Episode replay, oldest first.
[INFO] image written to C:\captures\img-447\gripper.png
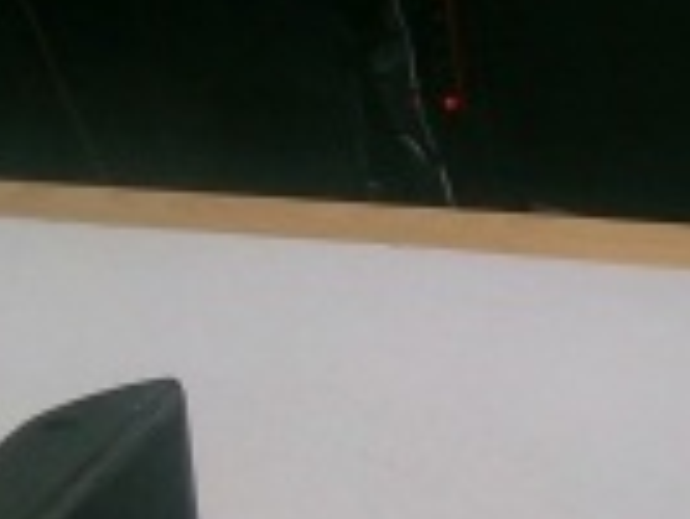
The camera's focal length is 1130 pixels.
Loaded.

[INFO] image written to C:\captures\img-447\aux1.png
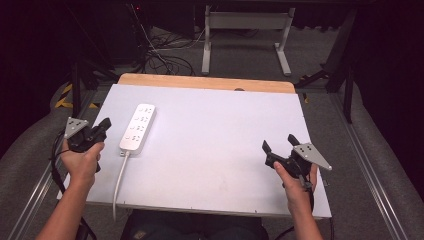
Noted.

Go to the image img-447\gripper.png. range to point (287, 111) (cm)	177.3
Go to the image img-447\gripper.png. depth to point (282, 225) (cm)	62.8
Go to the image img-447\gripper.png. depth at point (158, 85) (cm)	180.2
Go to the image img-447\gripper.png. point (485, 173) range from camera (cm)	211.4
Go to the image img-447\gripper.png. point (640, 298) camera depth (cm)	43.4
